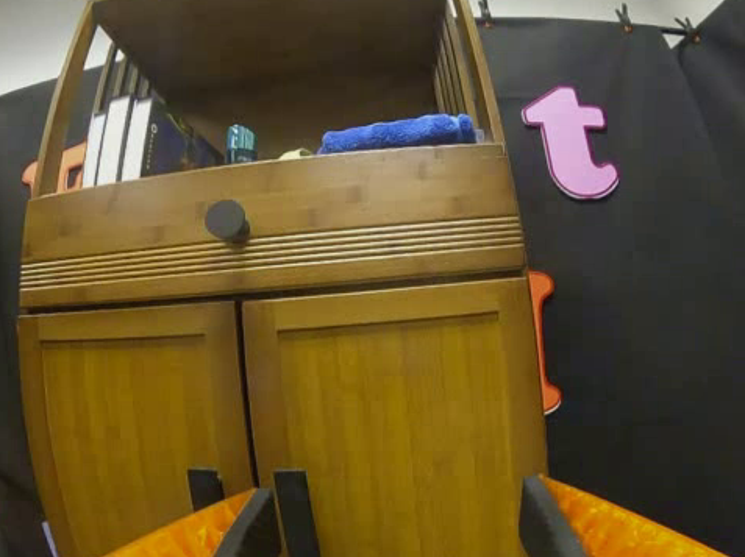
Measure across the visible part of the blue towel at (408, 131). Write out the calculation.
Real span ≈ 17.7 cm
Opposite edges: (323, 138), (472, 126)
Span in pixels = √((472 − 323)² + (138 − 126)²) = 149 px
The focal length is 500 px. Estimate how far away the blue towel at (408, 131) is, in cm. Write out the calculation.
Distance = focal length × real span / span in pixels = 500 × 17.7 / 149 = 59.4 cm
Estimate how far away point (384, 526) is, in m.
0.43
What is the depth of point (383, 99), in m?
0.96
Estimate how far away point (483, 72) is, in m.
0.58
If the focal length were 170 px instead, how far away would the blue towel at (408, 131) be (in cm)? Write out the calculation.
Distance = focal length × real span / span in pixels = 170 × 17.7 / 149 = 20.2 cm
